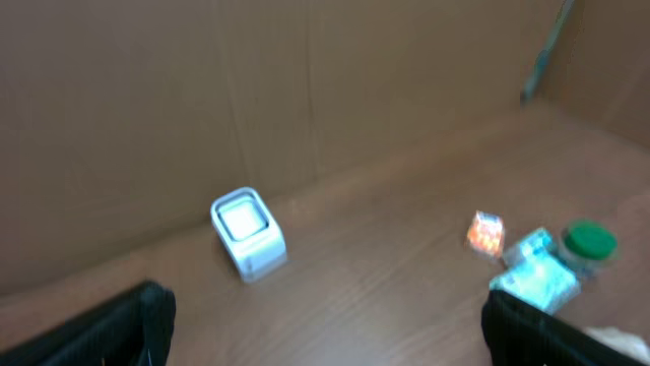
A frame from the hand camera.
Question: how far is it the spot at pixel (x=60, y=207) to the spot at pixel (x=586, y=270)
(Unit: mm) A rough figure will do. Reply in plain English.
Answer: Straight-line distance, the spot at pixel (x=60, y=207) to the spot at pixel (x=586, y=270): 848 millimetres.

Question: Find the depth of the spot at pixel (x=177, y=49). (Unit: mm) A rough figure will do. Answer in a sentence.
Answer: Looking through the camera, the spot at pixel (x=177, y=49) is about 455 millimetres away.

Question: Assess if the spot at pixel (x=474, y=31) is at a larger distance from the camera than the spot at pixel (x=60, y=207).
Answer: Yep.

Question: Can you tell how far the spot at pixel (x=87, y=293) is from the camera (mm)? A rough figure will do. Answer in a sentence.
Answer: The distance between the lens and the spot at pixel (x=87, y=293) is 558 millimetres.

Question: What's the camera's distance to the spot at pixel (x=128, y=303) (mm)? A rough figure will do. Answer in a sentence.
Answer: The spot at pixel (x=128, y=303) is at a depth of 79 millimetres.

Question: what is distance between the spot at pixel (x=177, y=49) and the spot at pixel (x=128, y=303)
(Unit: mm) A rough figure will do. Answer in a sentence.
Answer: The distance separating the spot at pixel (x=177, y=49) and the spot at pixel (x=128, y=303) is roughly 462 millimetres.

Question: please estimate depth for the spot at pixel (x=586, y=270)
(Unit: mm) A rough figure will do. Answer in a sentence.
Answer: In camera coordinates, the spot at pixel (x=586, y=270) has a depth of 527 millimetres.

